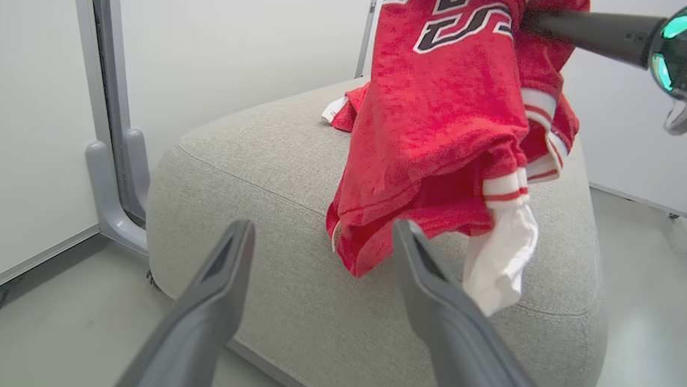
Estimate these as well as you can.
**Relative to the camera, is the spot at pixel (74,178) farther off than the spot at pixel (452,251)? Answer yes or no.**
Yes

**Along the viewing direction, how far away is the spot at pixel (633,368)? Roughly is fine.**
28 inches

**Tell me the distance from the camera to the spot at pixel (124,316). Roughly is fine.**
24 inches

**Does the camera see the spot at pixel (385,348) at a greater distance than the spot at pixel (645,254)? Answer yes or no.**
No

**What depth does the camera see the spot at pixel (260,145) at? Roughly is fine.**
17 inches

